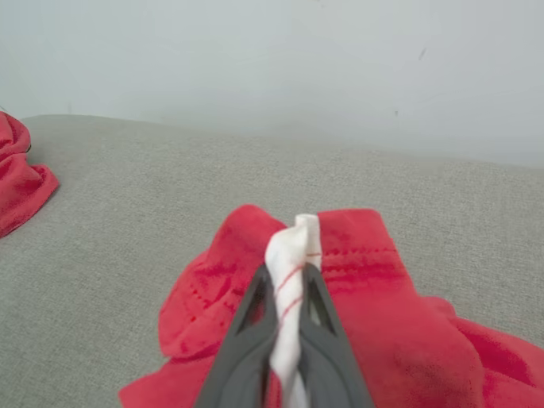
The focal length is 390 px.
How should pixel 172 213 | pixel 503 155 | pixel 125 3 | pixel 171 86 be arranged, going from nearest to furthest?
pixel 172 213 < pixel 503 155 < pixel 125 3 < pixel 171 86

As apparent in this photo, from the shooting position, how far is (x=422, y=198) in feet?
1.010

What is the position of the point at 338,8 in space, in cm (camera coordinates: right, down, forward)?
(8.8, -26.0, 52.3)

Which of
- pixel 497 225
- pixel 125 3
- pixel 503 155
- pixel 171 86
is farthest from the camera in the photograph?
pixel 171 86

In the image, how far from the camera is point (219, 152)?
0.400 m

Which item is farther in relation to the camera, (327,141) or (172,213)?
(327,141)

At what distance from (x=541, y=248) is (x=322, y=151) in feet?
0.655

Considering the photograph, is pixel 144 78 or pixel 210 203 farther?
pixel 144 78

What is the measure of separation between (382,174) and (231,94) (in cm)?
43.5

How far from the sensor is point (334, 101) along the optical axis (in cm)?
62.6

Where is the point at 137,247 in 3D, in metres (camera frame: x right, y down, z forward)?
(-0.104, 0.034, 0.308)

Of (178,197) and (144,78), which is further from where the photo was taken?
(144,78)

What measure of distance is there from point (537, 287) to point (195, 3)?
0.585 m

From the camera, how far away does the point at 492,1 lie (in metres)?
0.444

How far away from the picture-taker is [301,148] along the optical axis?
1.266 ft

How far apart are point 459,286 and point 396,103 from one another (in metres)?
0.406

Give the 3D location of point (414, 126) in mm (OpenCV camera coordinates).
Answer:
(220, -120, 603)

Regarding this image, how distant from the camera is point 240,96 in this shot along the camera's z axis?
0.696m

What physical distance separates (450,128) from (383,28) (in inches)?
7.13

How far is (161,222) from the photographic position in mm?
326

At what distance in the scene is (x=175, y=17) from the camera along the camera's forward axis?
25.00 inches

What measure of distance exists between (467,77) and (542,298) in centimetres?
37.8

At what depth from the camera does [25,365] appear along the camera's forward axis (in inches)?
9.97
